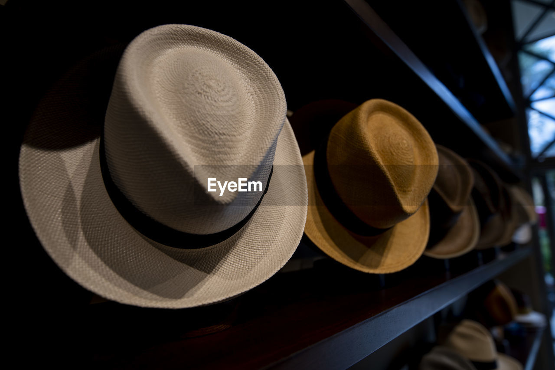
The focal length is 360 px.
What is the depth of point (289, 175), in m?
0.466
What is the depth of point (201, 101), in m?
0.316
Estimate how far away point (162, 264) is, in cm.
34.6
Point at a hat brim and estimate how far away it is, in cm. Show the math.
Position in the image: (119, 243)
Endpoints: (19, 175), (283, 264)
Apparent size = √((283 - 19)² + (264 - 175)²) = 279 px
True size ≈ 26.6 cm
Depth = focal length × true size / apparent size = 360 × 26.6 / 279 = 34.3 cm
